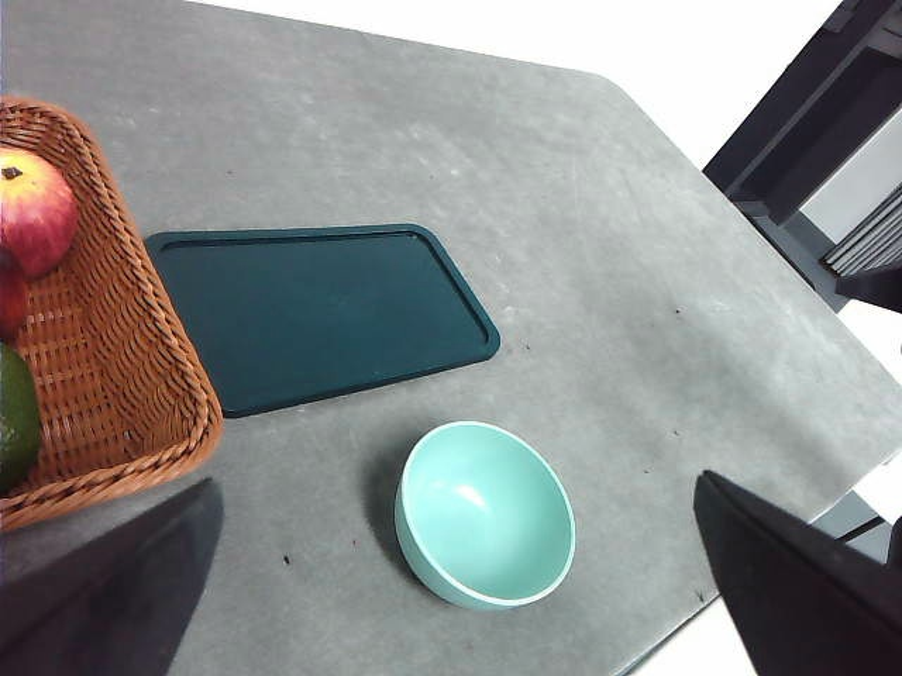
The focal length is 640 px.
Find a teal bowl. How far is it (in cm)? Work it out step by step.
Position in the image: (486, 514)
Endpoints: (484, 424), (484, 609)
Apparent size = 609 - 424 = 185 px
Physical size ≈ 11.9 cm
Distance = focal length * physical size / apparent size = 640 * 11.9 / 185 = 41.2 cm
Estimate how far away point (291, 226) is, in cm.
56.1
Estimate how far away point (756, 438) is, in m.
0.67
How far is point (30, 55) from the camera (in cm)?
55.2
